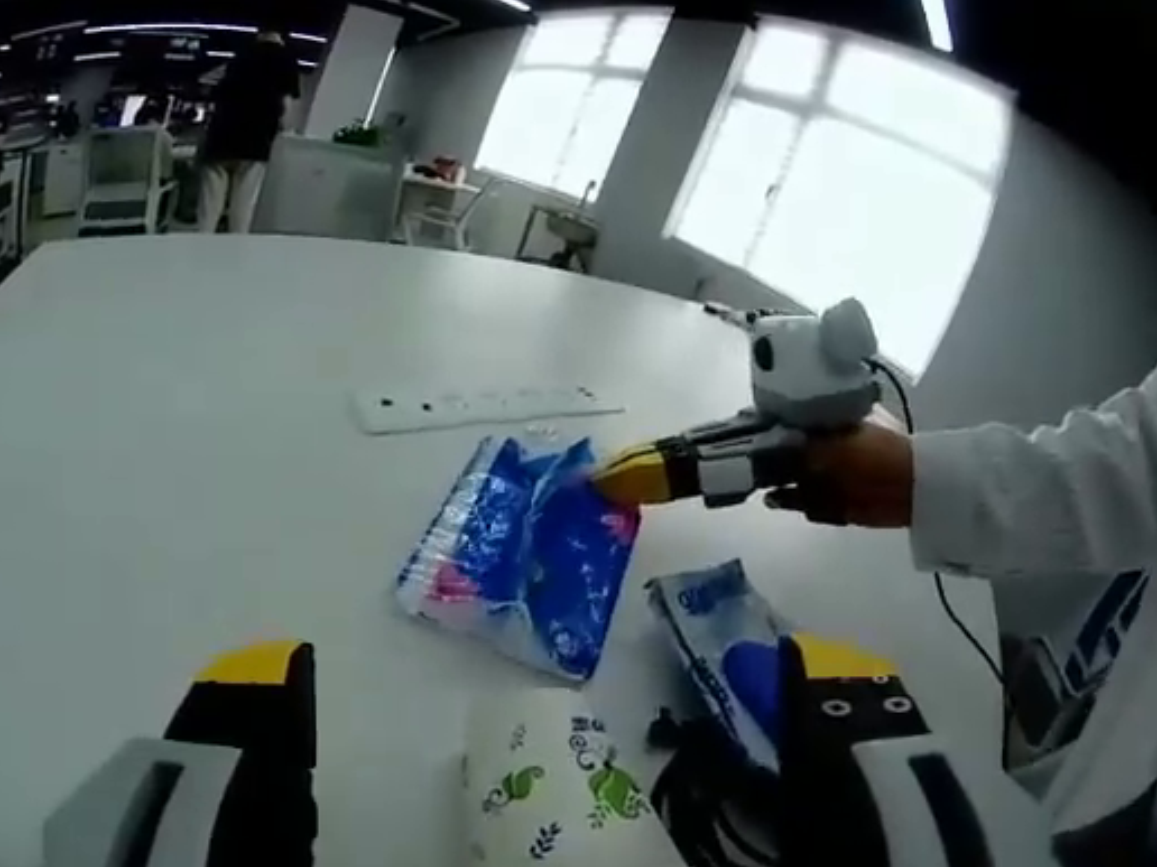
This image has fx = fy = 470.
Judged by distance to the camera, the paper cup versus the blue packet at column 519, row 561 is closer.
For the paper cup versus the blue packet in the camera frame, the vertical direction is down.
